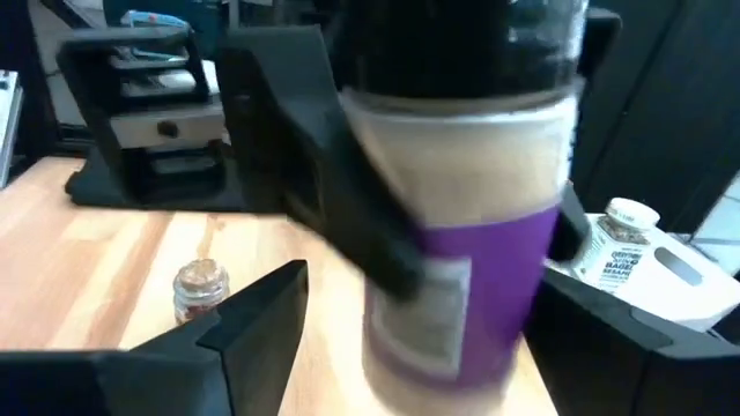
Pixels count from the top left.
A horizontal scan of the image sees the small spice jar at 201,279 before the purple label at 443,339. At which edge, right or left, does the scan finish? right
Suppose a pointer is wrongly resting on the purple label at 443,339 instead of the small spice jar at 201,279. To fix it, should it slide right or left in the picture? left
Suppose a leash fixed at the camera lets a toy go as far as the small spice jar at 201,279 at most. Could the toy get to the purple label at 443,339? yes
